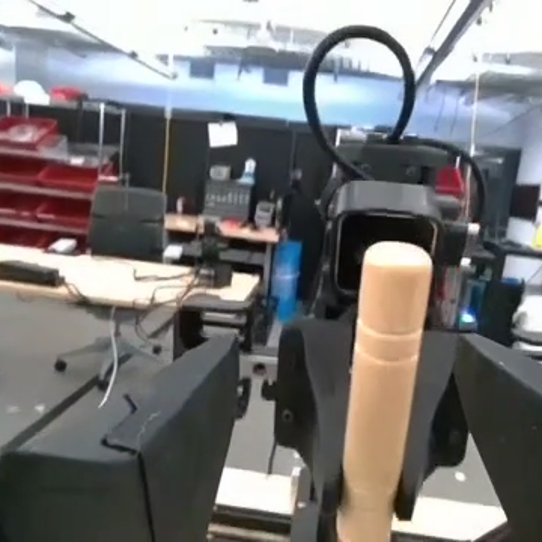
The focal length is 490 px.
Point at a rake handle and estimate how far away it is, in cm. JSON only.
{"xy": [380, 377], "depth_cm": 12.3}
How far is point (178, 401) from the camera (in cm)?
7.3
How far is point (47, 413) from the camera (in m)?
2.526
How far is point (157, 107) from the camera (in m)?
5.054
